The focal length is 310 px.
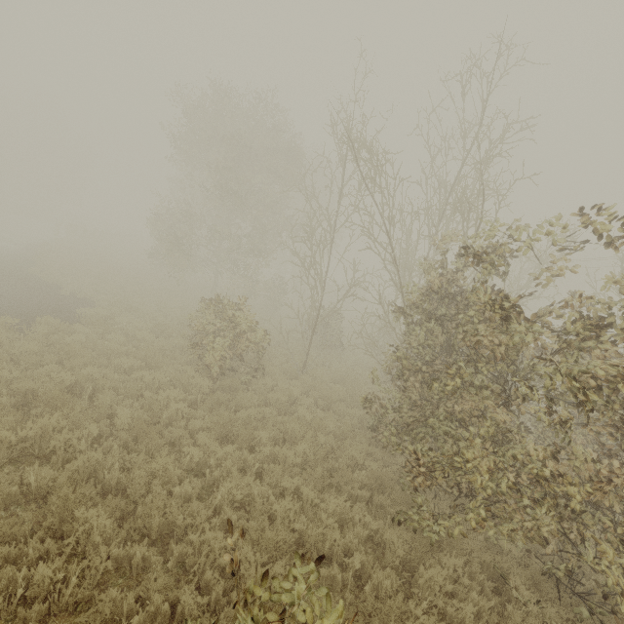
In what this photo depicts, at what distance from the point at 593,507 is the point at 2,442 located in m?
10.6

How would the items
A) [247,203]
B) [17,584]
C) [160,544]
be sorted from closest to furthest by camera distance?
[17,584] < [160,544] < [247,203]

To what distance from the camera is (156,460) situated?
590 centimetres

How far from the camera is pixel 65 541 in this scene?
414 centimetres

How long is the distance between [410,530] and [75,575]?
18.4 ft

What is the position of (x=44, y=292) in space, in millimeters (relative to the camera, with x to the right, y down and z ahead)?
(-12941, -966, 15086)

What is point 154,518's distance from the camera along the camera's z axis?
15.9 ft

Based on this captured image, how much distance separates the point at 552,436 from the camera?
8.91 metres

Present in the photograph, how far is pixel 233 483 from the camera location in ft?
20.4

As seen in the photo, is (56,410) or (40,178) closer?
(56,410)

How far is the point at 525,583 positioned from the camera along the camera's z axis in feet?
18.4

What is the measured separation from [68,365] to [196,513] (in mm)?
5756

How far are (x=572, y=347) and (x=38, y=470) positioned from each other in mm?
8738

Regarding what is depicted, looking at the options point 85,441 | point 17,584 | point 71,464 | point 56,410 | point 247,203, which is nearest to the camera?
point 17,584

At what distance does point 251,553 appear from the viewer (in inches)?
179

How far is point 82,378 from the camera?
26.1 feet

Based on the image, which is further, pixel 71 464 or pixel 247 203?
pixel 247 203

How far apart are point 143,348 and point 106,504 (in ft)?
21.2

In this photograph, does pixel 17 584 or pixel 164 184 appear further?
pixel 164 184

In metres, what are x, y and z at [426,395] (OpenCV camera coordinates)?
(2.61, 1.90, 7.11)

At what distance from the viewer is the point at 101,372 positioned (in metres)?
8.87
